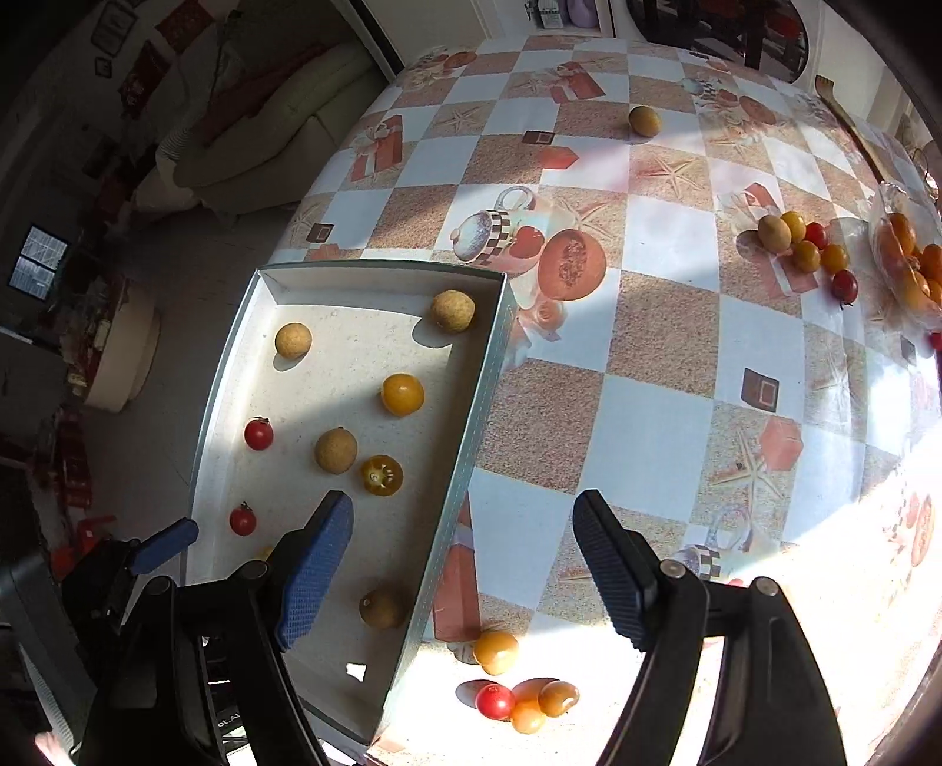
Input: The tan round fruit at pixel (x=335, y=451) to the brown fruit at pixel (x=453, y=309), how far? Use metres.
Output: About 0.10 m
Input: What's the distance from my viewpoint to the red cherry tomato at pixel (x=495, y=700)? Use metres.
Output: About 0.15 m
Input: Report the depth value at the brown fruit at pixel (x=453, y=309). Use metres.
Output: About 0.19 m
